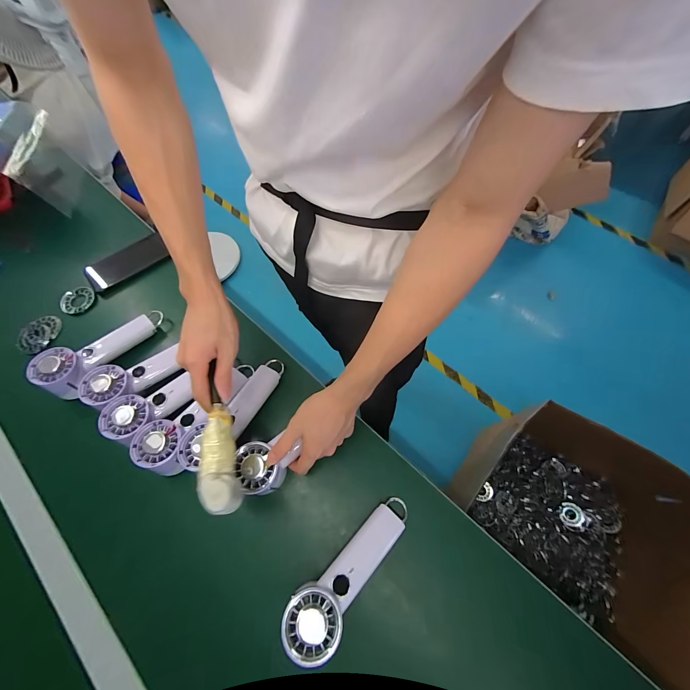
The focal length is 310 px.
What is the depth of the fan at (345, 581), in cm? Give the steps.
Opposite edges: (392, 497), (297, 666)
Actual size ≈ 23.1 cm
Size in pixels = √((392 - 297)² + (666 - 497)²) = 194 px
Depth = focal length · actual size / size in pixels = 310 · 23.1 / 194 = 36.9 cm
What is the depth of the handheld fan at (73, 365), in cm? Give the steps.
Opposite edges: (25, 374), (161, 323)
Actual size ≈ 24.2 cm
Size in pixels = √((161 - 25)² + (374 - 323)²) = 145 px
Depth = focal length · actual size / size in pixels = 310 · 24.2 / 145 = 51.7 cm
